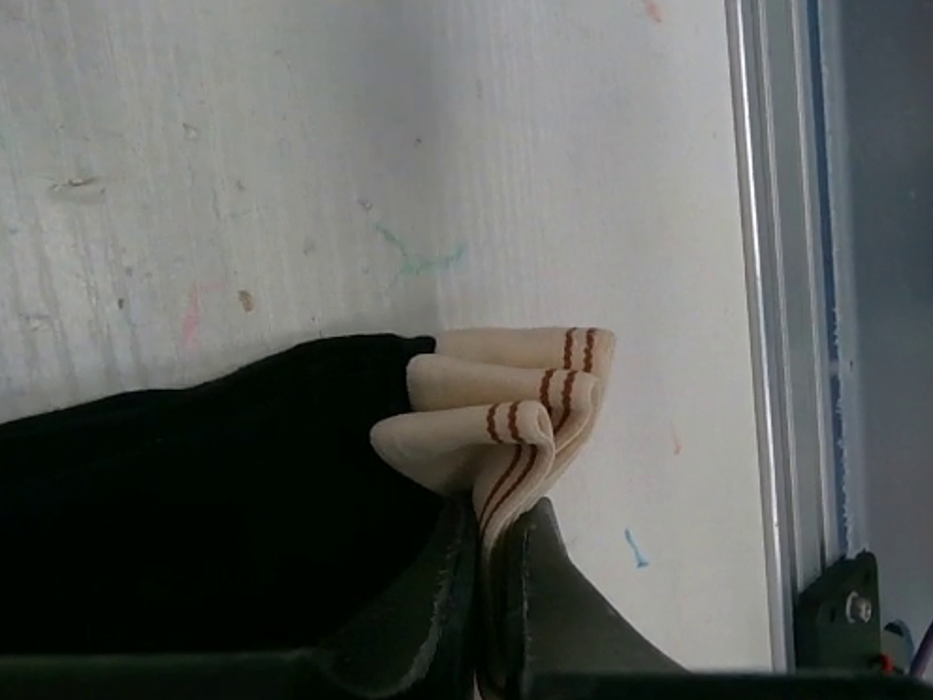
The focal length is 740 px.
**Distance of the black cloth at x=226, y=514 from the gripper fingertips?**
Approx. 5.3 cm

